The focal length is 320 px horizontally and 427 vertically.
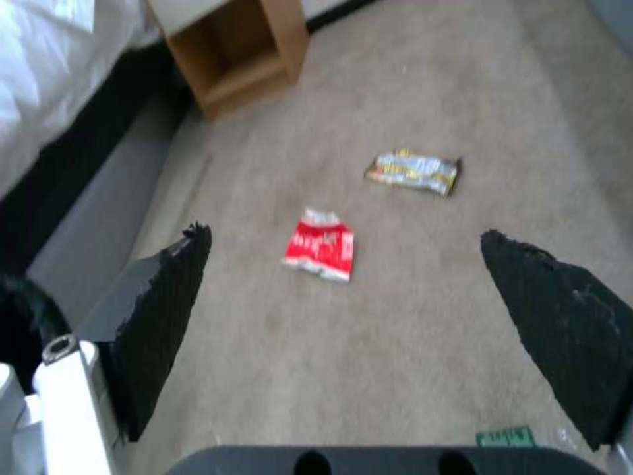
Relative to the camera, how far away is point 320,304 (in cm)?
58.7

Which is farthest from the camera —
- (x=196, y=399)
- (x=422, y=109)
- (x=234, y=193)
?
(x=234, y=193)

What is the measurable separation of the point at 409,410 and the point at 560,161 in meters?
0.407

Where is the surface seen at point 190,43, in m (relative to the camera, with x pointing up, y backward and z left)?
(0.555, -1.219, 0.479)

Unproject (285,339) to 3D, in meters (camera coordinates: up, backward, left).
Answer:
(-0.138, -0.578, 0.055)

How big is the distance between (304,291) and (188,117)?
107.7 centimetres

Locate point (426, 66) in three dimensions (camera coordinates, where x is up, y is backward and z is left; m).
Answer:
(0.346, -0.859, -0.298)

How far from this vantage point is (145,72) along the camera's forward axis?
1139mm

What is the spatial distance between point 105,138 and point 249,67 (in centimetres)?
53.9

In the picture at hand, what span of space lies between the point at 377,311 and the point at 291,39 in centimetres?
92.1

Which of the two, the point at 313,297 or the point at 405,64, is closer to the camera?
the point at 313,297

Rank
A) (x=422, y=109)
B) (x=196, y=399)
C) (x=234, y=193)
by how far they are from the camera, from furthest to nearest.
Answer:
(x=234, y=193) > (x=422, y=109) > (x=196, y=399)

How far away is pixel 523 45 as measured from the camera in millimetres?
735

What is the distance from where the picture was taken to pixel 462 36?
0.863 metres

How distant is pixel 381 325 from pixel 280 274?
24.3cm

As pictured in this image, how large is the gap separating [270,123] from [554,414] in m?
0.926

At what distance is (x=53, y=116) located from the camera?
785 mm

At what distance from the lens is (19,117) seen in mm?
708

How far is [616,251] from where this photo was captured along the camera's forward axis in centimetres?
42.7

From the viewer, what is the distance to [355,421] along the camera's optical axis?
453 millimetres

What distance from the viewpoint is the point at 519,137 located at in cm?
59.8

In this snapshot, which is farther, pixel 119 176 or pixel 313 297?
pixel 119 176

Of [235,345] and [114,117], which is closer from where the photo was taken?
[235,345]
